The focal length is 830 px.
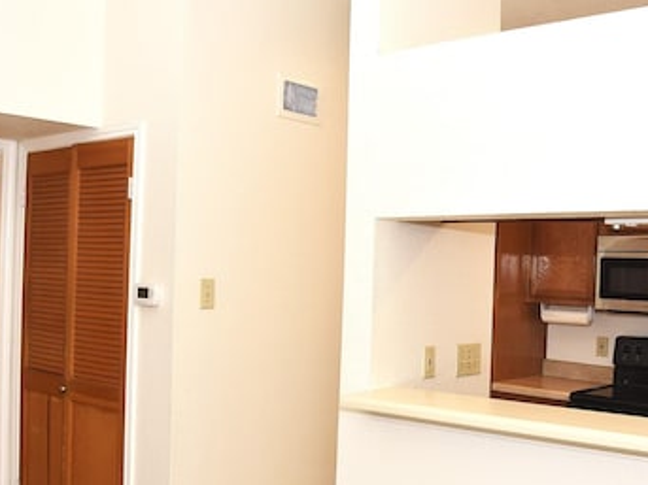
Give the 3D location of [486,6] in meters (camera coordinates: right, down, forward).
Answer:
(0.61, -0.88, 3.19)

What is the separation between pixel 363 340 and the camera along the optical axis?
106 inches

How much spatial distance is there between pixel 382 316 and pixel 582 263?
8.04 feet

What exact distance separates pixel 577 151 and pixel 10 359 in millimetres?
3169

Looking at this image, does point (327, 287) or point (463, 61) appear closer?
point (463, 61)

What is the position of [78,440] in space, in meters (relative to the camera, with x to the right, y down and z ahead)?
(-1.17, 0.94, 3.89)

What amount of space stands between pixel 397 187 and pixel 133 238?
4.78ft

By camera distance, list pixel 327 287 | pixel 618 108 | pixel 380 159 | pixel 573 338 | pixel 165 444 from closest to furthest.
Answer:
pixel 618 108
pixel 380 159
pixel 165 444
pixel 327 287
pixel 573 338

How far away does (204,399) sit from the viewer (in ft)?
11.6

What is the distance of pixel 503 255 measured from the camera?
4741 mm

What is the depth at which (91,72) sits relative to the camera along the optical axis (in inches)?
150

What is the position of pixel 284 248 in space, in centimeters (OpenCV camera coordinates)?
(-19, 3, 390)

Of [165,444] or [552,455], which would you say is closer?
[552,455]

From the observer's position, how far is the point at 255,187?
3.77 m

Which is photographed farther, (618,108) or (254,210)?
(254,210)

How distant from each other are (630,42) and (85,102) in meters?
2.47

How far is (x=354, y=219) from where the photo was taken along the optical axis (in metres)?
2.75

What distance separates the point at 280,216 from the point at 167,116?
2.34ft

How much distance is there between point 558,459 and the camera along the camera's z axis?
2289 mm

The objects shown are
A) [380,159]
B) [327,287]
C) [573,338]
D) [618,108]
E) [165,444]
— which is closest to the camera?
[618,108]

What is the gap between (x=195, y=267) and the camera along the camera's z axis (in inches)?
138

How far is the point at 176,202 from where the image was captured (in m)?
3.44

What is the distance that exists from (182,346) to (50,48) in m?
1.44
